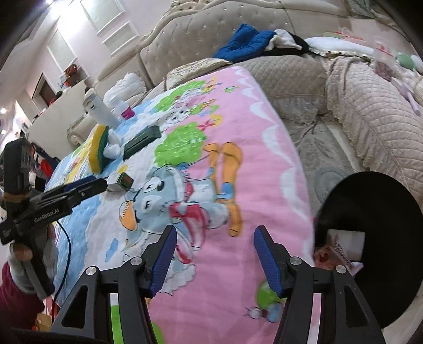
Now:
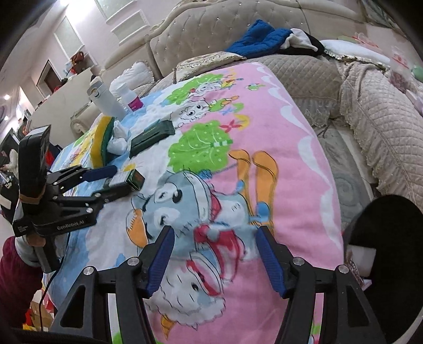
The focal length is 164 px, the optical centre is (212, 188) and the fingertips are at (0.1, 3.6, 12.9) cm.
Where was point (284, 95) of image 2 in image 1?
[257, 94]
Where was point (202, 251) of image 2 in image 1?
[176, 224]
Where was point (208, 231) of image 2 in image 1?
[180, 207]
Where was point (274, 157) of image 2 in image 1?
[239, 146]
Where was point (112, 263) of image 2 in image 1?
[107, 249]
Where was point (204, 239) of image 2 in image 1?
[177, 214]
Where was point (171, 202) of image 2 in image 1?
[155, 191]
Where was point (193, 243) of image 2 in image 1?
[169, 218]
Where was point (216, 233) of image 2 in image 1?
[185, 207]
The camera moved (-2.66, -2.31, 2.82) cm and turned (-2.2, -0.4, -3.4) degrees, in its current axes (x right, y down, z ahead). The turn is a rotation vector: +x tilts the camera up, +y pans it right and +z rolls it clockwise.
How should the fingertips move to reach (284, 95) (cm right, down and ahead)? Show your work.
In image 1: (257, 94)
Lens distortion: too large to triangulate
Estimated depth ≈ 22.6 cm
Right of the camera ≈ 12.2 cm
Down from the camera ≈ -15.7 cm
Offset = (right, down, depth) − fingertips = (12.2, -15.7, 22.6) − (0.1, 3.6, 12.9) = (12.1, -19.3, 9.7) cm
Would the fingertips close on that exact spot? no
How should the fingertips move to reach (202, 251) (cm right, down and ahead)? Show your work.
In image 1: (176, 224)
Lens distortion: small
With the camera's turn undone = (176, 224) rotated by (2.2, 0.4, 3.4) degrees = (176, 215)
Shift in y = 215 − 251 = -36 px
Pixels from centre = 215 − 188 = 27 px
Depth = (focal length × move down − pixels from centre × move ahead) / shift = (164 × (-2.31) − 27 × 2.82) / (-36) = (-378.84 − 76.14) / (-36) = -454.98 / (-36) = 12.6 cm
Right of the camera ≈ -0.8 cm
Down from the camera ≈ 5.1 cm
Offset = (right, down, depth) − fingertips = (-0.8, 5.1, 12.6) − (0.1, 3.6, 12.9) = (-0.9, 1.5, -0.3) cm
Would the fingertips close on that exact spot? maybe
